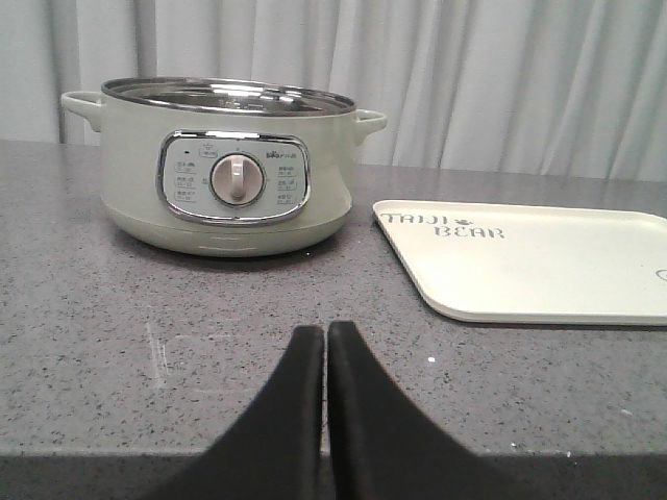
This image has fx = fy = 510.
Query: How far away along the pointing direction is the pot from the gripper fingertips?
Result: 27.9 centimetres
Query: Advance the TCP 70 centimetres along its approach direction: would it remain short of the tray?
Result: No
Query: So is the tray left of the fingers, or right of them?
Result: Right
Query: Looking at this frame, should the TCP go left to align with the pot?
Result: Yes
